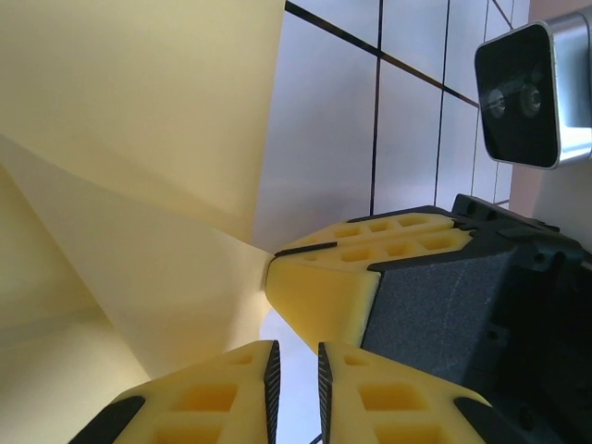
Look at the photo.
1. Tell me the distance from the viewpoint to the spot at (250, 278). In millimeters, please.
139 mm
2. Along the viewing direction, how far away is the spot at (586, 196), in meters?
0.11 m
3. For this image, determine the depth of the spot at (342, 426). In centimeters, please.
6 cm
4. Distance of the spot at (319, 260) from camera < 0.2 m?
yep
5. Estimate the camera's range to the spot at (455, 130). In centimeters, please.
30 cm
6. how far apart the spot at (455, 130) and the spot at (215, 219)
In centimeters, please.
25 cm
